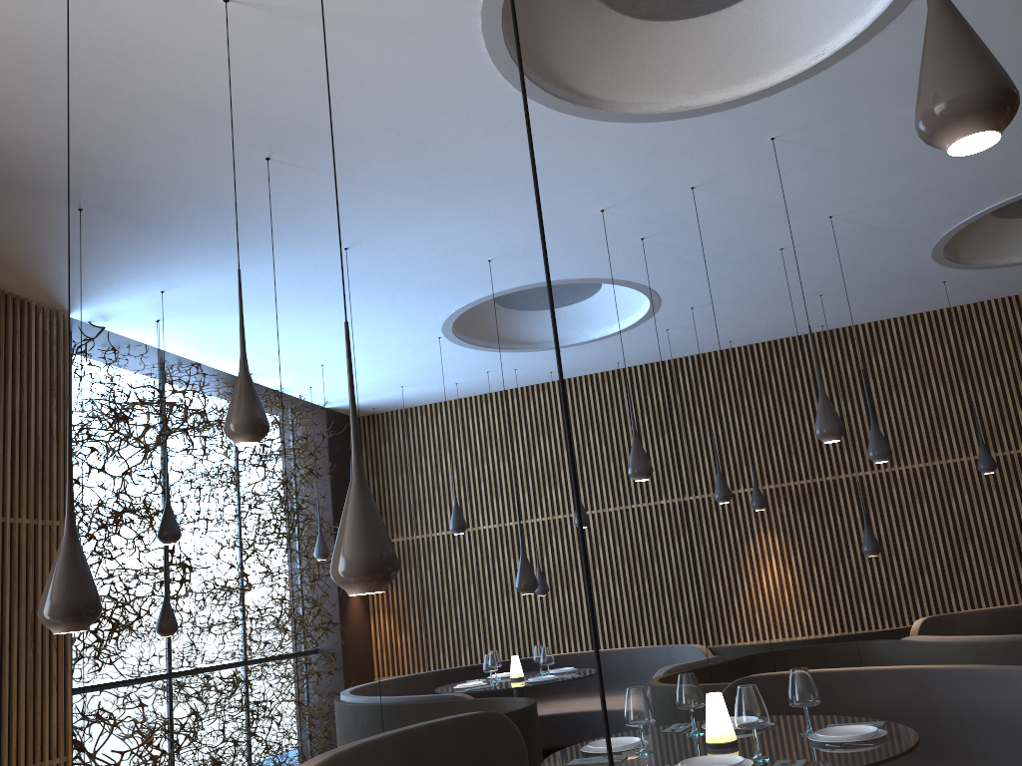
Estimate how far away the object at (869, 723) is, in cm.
414.9
